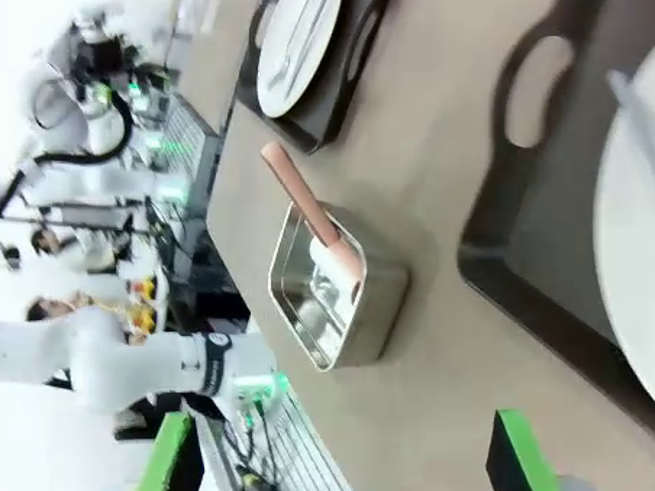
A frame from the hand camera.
distance from the point at x=594, y=300 to the point at x=164, y=131 in cm? Digits only. Answer: 268.5
Do you think the point at x=136, y=359 or the point at x=452, y=67 is closer to the camera? Answer: point at x=452, y=67
Of the point at x=441, y=338 and the point at x=594, y=300, which lies nearer to the camera? Answer: point at x=594, y=300
Camera distance of the point at x=641, y=417 in cm? Digits only. Answer: 23.6
Give the depth of the point at x=164, y=131 relative to the camera. [cm] Digits only. Answer: 268.2
What's the camera depth reading for the point at x=2, y=432 in cm? Digits only. Answer: 222.1
Report the point-to-point distance between the point at x=136, y=359 and the point at x=2, y=432. [cm] Digits only. Answer: 205.0
I want to know how far the point at x=641, y=417 is from the point at x=441, y=338. [cm] Digits only. Answer: 19.7
